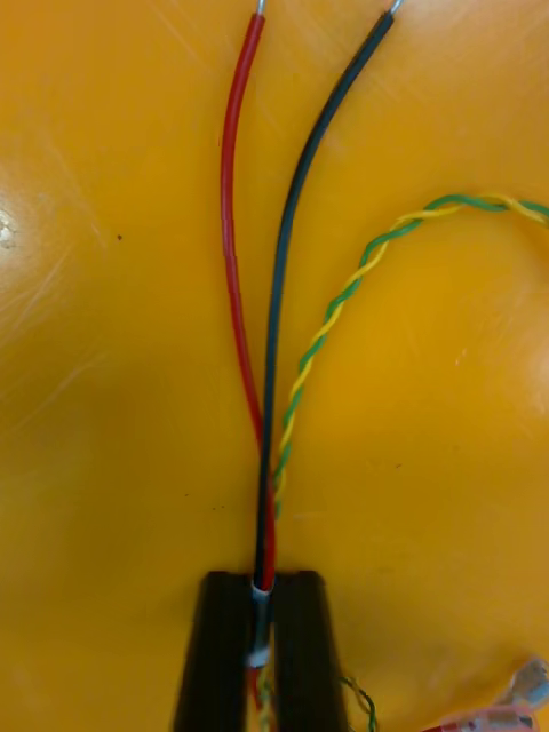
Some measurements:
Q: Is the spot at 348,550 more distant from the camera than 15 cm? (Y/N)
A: N
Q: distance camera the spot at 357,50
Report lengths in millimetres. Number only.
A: 63
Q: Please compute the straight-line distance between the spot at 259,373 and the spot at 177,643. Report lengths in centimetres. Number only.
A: 7.0
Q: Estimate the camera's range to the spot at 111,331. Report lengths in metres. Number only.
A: 0.078
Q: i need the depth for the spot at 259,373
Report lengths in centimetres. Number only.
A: 8.0
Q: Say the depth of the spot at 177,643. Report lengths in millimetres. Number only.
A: 104
